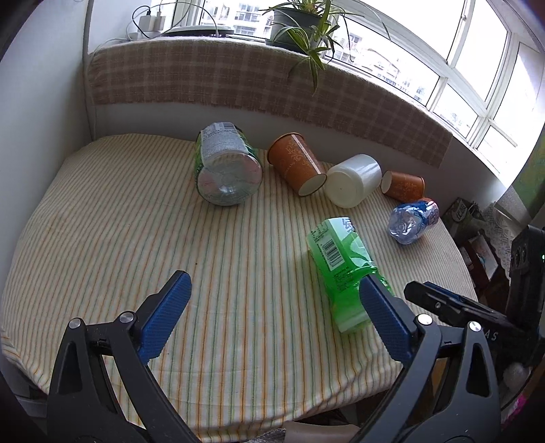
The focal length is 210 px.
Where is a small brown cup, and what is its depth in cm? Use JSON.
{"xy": [290, 156], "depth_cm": 29.5}
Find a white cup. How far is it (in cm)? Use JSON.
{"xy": [353, 179], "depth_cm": 28.3}
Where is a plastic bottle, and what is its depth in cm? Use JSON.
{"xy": [409, 222], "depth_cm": 27.4}
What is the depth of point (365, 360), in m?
0.17
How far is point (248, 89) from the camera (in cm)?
33.3
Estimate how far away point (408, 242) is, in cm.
28.6
